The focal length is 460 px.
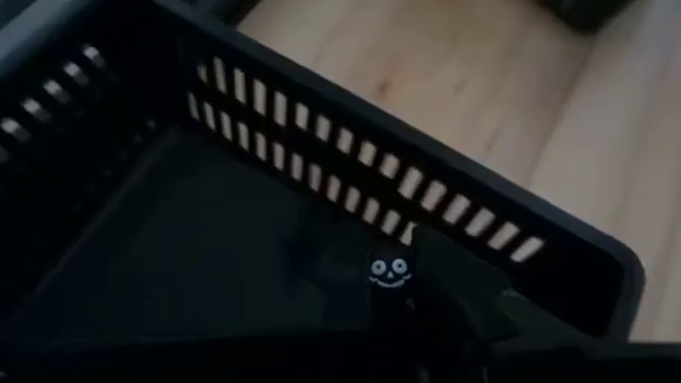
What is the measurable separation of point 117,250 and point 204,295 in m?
0.031

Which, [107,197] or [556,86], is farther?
[556,86]

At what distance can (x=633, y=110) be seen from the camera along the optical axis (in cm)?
18.0

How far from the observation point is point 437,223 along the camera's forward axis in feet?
0.432

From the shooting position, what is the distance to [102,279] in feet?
0.488

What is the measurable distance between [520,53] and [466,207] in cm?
10.2

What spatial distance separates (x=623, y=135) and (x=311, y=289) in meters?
0.135

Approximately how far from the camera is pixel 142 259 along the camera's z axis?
0.152 metres

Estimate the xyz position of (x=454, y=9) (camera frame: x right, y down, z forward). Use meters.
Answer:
(0.050, -0.080, 0.196)

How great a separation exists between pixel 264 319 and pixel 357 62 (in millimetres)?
103

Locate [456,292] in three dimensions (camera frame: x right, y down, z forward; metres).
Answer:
(0.019, 0.016, 0.074)

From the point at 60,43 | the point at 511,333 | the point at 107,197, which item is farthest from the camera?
the point at 107,197

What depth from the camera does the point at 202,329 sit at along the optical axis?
5.74 inches

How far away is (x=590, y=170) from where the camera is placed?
170mm

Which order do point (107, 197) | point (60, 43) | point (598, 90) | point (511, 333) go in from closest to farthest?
point (511, 333) < point (60, 43) < point (107, 197) < point (598, 90)

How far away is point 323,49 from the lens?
186 millimetres

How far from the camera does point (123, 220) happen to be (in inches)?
6.12

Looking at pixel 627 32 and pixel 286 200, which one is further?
pixel 627 32

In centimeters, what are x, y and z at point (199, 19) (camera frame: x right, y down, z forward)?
(-3.8, -4.7, 12.6)

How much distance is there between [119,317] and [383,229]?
8.5 cm

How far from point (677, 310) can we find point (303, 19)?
0.580ft

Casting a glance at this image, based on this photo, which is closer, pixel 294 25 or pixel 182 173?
pixel 182 173

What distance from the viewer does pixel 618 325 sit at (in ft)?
0.320
